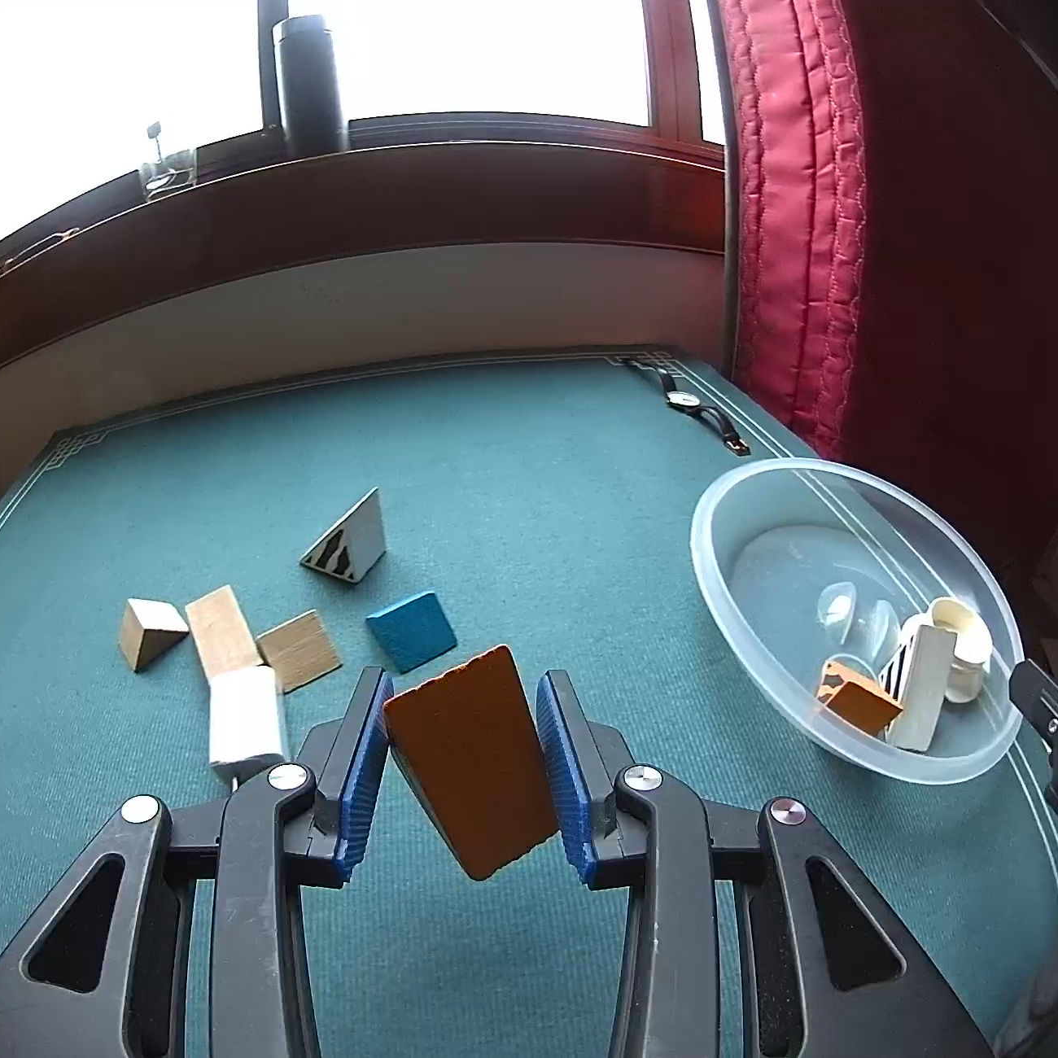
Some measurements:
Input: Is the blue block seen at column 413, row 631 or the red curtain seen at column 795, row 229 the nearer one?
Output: The blue block.
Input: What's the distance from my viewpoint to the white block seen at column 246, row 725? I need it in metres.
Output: 0.170 m.
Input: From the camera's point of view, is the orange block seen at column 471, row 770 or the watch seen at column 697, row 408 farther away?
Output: The watch.
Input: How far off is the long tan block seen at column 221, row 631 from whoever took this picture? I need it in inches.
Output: 8.5 in.
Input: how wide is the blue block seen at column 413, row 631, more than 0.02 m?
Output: Yes.
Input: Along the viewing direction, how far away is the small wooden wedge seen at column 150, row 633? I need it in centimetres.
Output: 21.4 cm.
